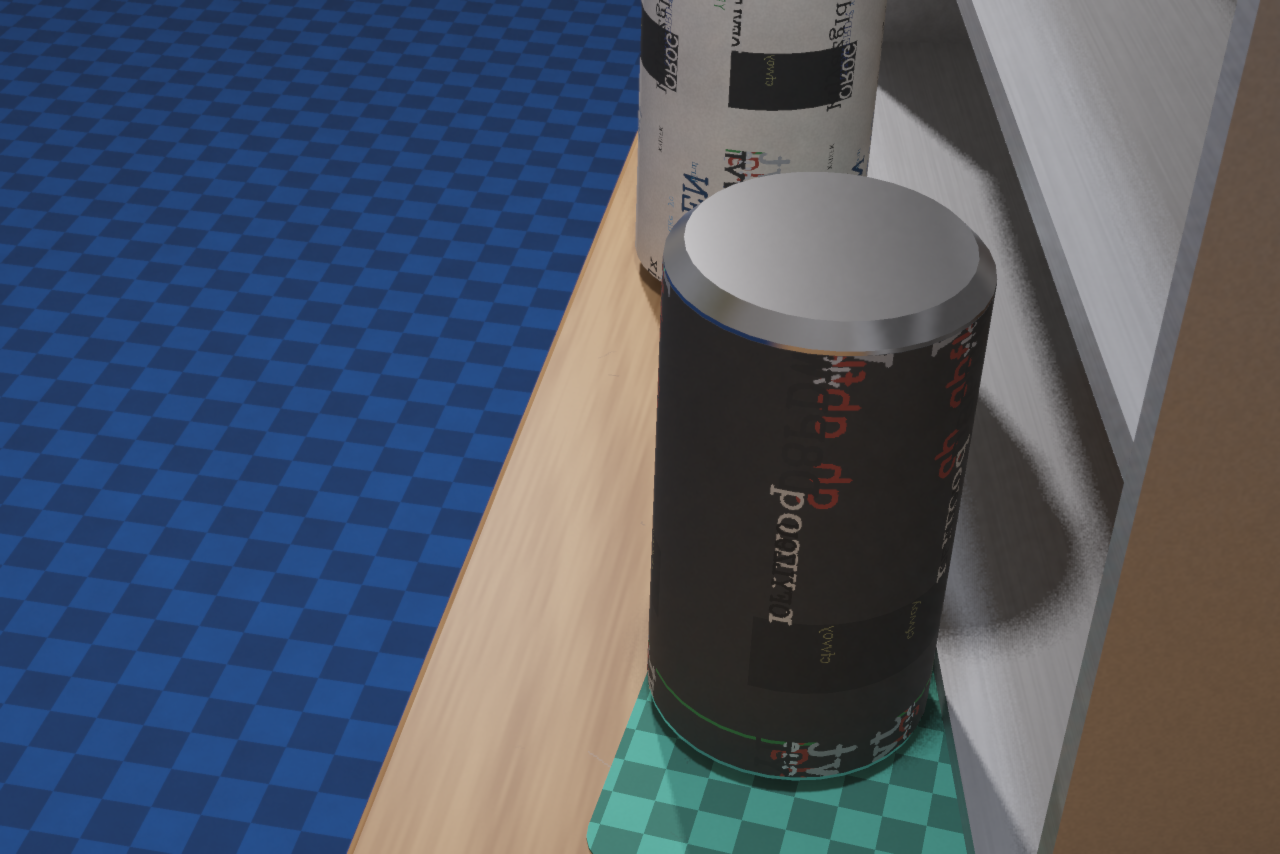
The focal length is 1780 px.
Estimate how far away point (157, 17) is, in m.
2.740
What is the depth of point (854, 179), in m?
0.372
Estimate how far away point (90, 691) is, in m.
1.571
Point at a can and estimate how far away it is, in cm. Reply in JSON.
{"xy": [809, 466], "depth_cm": 34.3}
